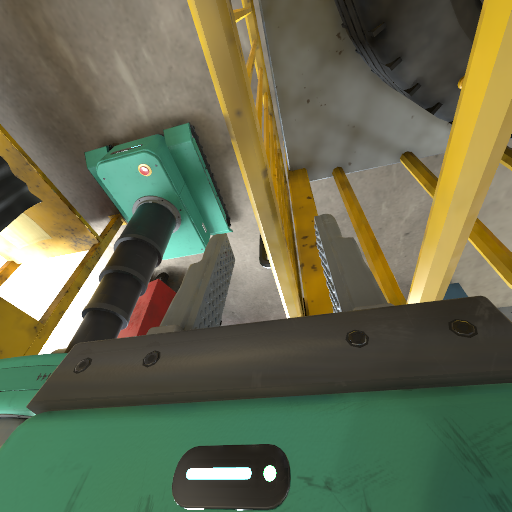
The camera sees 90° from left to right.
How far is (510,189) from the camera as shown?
1.211 m

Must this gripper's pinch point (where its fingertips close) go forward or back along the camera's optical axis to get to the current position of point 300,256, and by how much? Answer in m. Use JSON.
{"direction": "forward", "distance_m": 0.173}

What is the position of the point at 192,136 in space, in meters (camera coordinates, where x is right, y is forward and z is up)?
(-0.253, 1.024, 0.477)

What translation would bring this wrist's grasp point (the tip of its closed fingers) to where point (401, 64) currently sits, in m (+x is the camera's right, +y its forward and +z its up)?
(0.136, 0.104, 0.181)

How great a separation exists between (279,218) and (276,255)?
2.5cm

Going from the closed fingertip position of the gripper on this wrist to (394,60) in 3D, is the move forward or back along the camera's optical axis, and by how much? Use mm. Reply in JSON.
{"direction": "forward", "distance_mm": 103}

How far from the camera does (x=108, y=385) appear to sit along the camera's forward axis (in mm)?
62

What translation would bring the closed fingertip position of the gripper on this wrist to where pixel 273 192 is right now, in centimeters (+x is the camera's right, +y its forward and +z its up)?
(0.1, -0.1, 2.7)

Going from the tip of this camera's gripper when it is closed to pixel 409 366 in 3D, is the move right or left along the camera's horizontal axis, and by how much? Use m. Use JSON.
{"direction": "right", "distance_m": 0.020}

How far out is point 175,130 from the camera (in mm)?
969

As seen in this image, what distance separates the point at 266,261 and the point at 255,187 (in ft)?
0.732

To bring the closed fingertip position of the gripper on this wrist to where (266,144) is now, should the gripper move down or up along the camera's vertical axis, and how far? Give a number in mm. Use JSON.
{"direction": "up", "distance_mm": 90}

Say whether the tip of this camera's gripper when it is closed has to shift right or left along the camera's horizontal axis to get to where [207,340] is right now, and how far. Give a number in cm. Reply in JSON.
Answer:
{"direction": "left", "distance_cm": 2.2}

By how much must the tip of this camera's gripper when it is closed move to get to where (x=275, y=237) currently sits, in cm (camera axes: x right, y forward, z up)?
(0.2, 0.8, 0.2)

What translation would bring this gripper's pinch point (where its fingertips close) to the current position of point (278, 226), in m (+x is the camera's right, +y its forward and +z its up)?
(0.004, 0.004, 0.008)

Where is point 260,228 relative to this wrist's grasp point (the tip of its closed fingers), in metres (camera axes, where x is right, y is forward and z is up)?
(-0.007, 0.005, 0.007)

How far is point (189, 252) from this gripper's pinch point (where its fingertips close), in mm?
1114

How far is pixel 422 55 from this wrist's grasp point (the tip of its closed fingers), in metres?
0.254

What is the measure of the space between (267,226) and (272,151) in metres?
0.170

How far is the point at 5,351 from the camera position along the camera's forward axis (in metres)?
0.784
